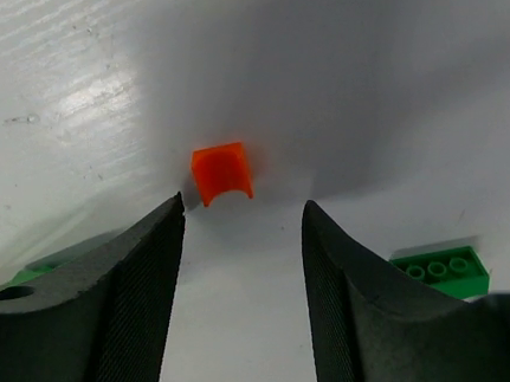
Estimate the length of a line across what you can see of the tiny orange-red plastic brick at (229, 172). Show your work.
Real size: about 1.7 cm
Endpoints: (195, 179), (249, 169)
Size in the image = sqrt((249 - 195)^2 + (179 - 169)^2) = 55 px
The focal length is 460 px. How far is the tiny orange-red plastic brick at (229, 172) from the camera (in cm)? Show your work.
Distance = focal length * real size / size in the image = 460 * 1.7 / 55 = 14.2 cm
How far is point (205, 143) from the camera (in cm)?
14.3
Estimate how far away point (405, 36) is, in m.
0.128
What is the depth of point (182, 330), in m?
0.192
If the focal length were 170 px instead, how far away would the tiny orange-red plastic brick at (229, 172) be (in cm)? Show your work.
Distance = focal length * real size / size in the image = 170 * 1.7 / 55 = 5.3 cm
